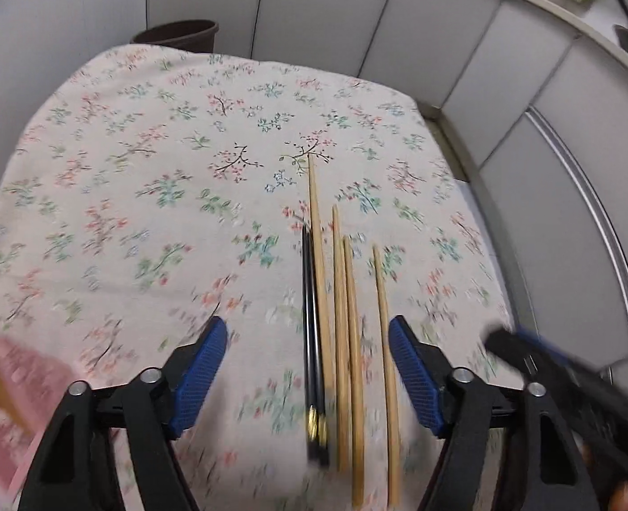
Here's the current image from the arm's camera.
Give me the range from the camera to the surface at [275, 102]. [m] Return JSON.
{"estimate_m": 0.330}
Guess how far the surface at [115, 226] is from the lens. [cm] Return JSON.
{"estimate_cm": 20.5}
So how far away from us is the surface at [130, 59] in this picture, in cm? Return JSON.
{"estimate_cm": 28.7}
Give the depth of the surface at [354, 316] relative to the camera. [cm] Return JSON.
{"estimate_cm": 21.8}
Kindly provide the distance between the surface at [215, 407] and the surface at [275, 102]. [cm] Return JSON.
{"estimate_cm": 35.5}
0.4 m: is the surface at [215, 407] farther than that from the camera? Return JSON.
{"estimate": false}
